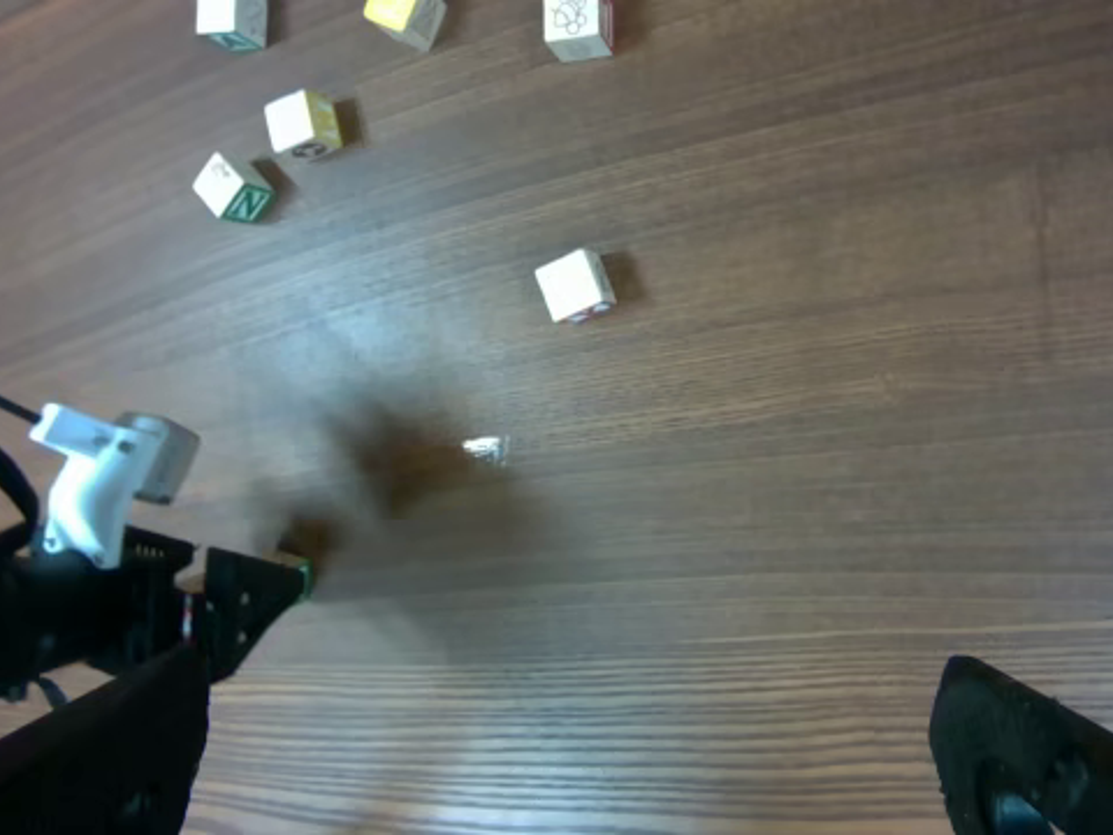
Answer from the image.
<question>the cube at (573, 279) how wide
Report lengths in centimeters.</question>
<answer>That'd be about 3.5 cm.</answer>
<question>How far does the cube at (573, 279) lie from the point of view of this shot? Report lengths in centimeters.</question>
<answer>40.4 cm, roughly.</answer>
